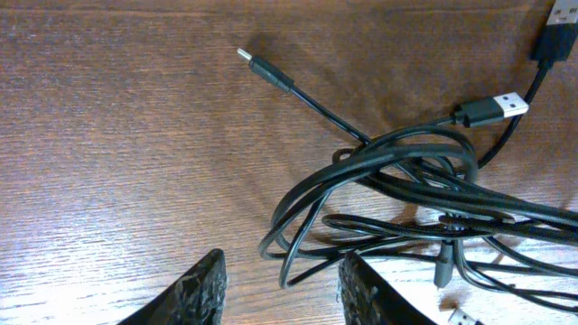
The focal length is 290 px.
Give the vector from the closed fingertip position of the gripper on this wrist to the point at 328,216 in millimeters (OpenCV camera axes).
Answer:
(23, -3, 73)

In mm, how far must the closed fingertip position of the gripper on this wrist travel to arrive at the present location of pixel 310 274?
89

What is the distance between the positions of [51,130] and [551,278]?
32.0 centimetres

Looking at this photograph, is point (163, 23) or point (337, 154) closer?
point (163, 23)

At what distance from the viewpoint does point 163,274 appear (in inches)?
6.61

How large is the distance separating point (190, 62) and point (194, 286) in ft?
0.343

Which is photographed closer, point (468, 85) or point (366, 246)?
point (468, 85)

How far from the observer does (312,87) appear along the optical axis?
14.6cm

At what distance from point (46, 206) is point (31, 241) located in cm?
2.3

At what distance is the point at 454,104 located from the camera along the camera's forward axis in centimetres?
15.7

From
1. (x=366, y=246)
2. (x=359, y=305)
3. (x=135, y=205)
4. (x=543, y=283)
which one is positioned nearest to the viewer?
(x=359, y=305)

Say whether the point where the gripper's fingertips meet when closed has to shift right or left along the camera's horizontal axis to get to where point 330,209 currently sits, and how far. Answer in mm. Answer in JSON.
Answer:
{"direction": "right", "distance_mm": 24}

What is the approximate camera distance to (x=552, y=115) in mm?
166

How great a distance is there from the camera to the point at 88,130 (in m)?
0.140

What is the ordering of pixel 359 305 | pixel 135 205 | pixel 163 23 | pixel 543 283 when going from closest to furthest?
pixel 359 305 < pixel 163 23 < pixel 135 205 < pixel 543 283

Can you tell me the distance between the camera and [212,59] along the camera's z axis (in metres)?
0.137

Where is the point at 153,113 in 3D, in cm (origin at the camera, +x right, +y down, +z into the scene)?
(-6.6, -2.4, 14.1)

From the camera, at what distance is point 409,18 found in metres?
0.141

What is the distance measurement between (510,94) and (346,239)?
119mm

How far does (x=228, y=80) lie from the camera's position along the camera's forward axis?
14.0 centimetres

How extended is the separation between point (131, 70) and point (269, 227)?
10.5 centimetres

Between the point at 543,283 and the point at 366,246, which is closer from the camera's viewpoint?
the point at 366,246

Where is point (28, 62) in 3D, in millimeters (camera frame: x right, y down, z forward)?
(-116, -44, 129)

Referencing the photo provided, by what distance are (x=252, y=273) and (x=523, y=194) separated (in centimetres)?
17.3

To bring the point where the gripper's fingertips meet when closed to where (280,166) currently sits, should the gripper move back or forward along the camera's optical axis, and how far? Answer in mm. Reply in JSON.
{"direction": "forward", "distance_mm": 61}

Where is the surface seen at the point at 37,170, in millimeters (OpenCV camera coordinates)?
(-124, 4, 143)

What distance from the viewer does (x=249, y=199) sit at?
0.160 metres
